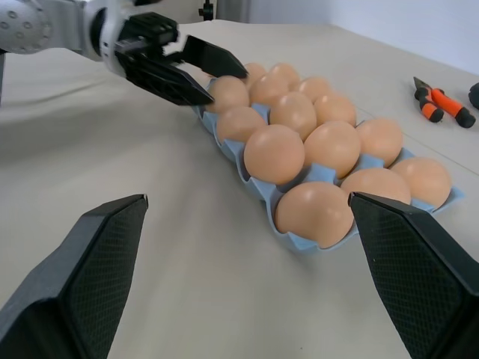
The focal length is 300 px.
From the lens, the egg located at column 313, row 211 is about 17.1 centimeters away.
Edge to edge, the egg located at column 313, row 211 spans 4.4 centimeters.
